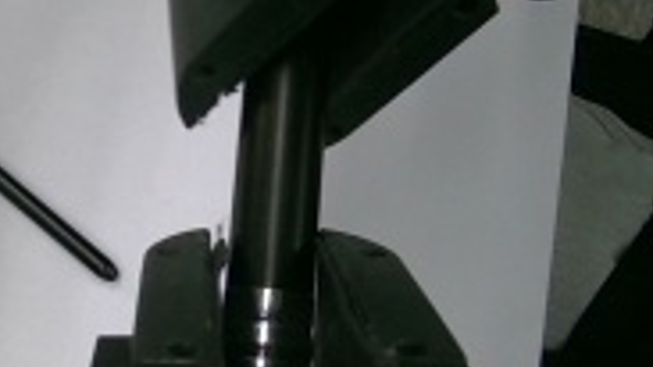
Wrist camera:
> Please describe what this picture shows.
The picture shows a dark, glossy cylindrical object between the dark parts of a gripper, above a pale surface on which a thin black rod-like object is visible at the left.
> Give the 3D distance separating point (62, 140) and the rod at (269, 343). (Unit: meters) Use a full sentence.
distance from point (62, 140) to the rod at (269, 343) is roughly 0.141 m
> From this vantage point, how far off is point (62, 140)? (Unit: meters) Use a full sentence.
The camera sees point (62, 140) at a depth of 0.210 m.
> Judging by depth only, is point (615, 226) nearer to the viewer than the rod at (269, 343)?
no
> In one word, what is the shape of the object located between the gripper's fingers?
Cylindrical
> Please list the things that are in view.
In view are dark gripper parts, a dark glossy cylinder, a thin black rod-like object, a pale surface, and dark shapes against a grey area at the right.
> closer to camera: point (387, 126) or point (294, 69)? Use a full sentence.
Comparing point (387, 126) with point (294, 69), the nearer to the camera is point (294, 69).
